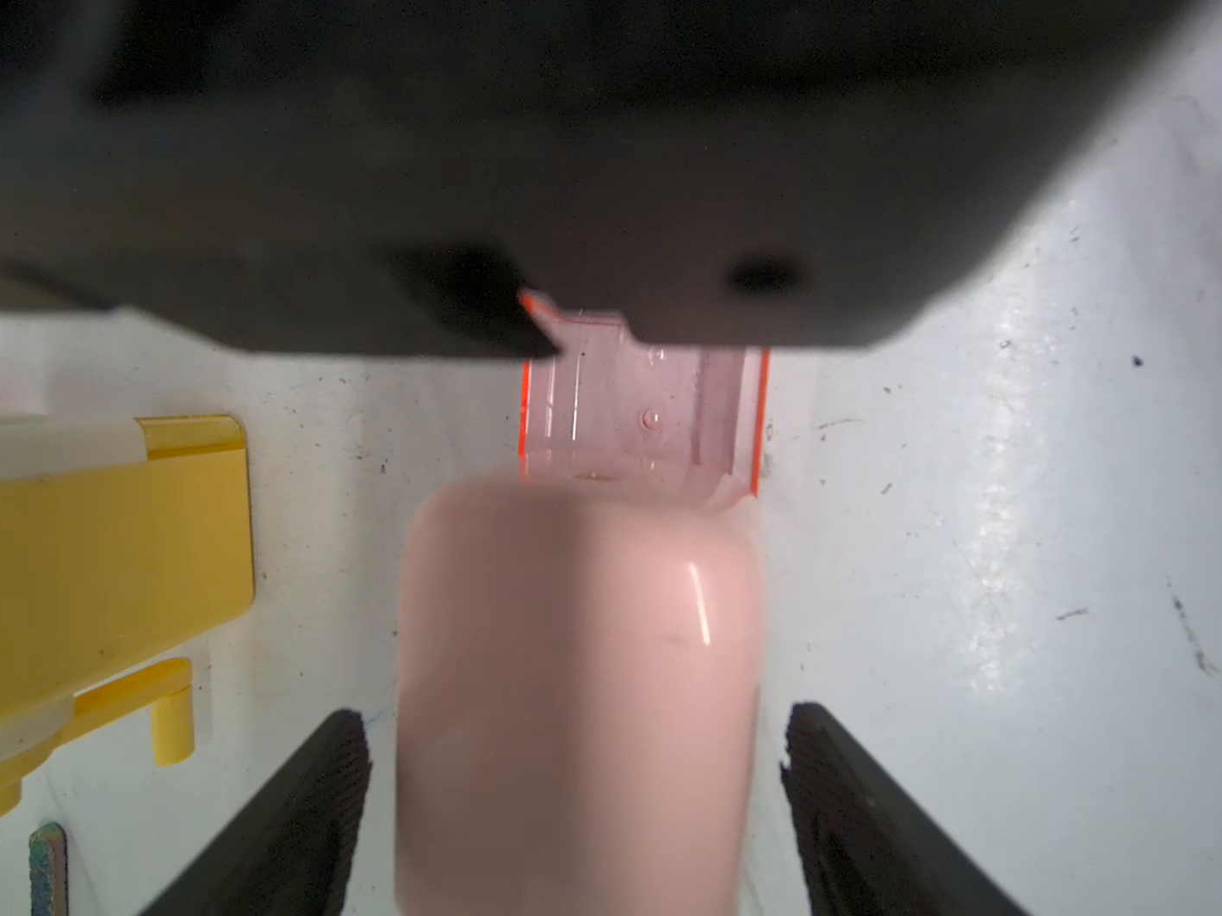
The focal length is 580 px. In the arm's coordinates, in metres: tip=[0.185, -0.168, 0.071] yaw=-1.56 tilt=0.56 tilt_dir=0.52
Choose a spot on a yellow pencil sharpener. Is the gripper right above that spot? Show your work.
Yellow pencil sharpener: pixel (10, 552)
Where the gripper would land: (544, 727)
Gap right in the picture ≈ -0.119 m
Gap up in the picture ≈ 0.020 m
Picture right, in the arm's axes = (cos(yaw), sin(yaw)) = (cos(-1.56), sin(-1.56)) = (0.011, -1.000)
Picture up, in the arm's axes = (-sin(yaw), cos(yaw)) = (1.000, 0.011)
Move = gap right × picture right + gap up × picture up = -0.119 × (0.011, -1.000) + 0.020 × (1.000, 0.011) = (0.019, 0.119) m
New position = tip + move = (0.185, -0.168) + (0.019, 0.119) = (0.204, -0.049) m
Distance to move = √(0.019² + 0.119²) = 0.121 m
Lined up (within 0.02 m)? 0.121 ≥ 0.02, so no
